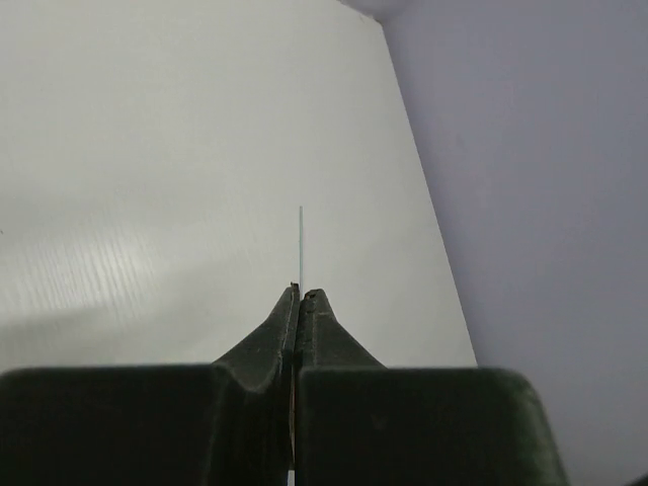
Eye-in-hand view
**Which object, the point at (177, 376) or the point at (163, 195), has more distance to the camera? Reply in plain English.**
the point at (163, 195)

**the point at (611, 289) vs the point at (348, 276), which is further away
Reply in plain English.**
The point at (611, 289) is more distant.

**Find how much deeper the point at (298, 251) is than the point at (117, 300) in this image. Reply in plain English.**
Looks like 0.15 m.

